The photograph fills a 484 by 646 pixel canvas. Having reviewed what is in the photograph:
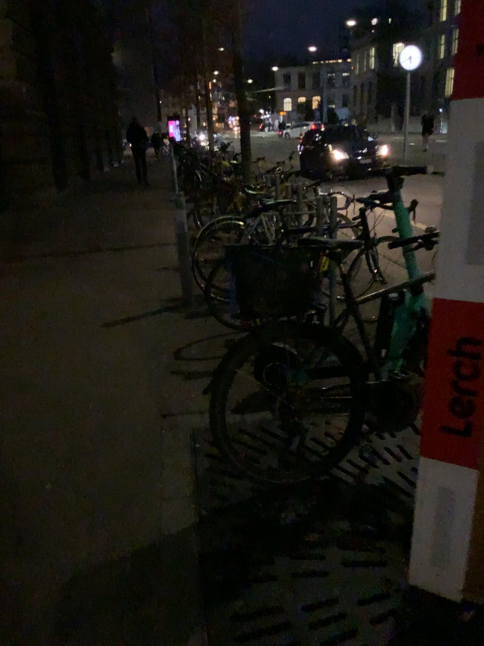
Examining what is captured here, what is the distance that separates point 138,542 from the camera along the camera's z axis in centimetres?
197

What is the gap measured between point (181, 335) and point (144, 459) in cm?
153

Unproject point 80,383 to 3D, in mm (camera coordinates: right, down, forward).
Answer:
(-963, 406, 3207)

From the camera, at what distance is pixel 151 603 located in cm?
171

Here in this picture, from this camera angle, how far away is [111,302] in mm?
4621

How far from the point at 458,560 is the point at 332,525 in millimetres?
506

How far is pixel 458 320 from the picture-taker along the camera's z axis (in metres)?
1.44

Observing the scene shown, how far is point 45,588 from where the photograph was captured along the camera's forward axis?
1.77 metres

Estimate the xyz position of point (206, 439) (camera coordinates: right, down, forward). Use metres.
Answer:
(-0.17, 0.60, 2.62)

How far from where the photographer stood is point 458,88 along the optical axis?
1.29 meters

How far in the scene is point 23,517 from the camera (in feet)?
6.84

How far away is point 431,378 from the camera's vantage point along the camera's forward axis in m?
1.55

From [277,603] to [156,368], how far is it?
1.87 m

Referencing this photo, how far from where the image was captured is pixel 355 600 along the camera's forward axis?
5.63 feet

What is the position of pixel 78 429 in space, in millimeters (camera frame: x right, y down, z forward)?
(-830, 576, 2723)

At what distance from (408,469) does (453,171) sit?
1.48 metres

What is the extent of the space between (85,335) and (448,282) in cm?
306

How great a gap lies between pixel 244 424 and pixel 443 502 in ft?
3.75
